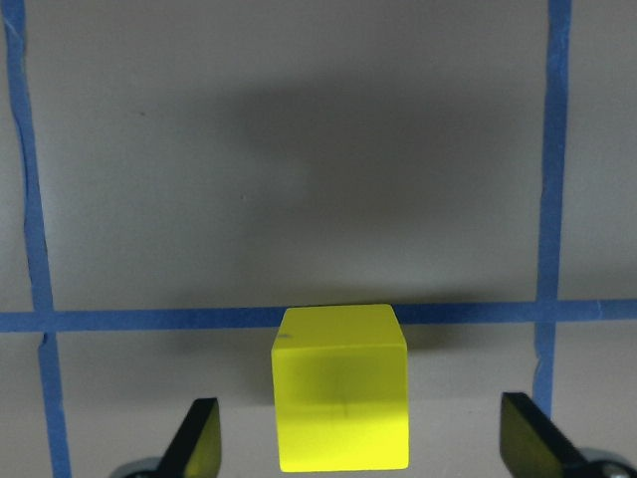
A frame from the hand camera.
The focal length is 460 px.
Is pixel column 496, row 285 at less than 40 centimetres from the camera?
Yep

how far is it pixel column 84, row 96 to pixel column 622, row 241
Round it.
25 centimetres

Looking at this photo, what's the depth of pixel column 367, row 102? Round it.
20 centimetres

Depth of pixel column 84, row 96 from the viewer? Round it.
20 centimetres

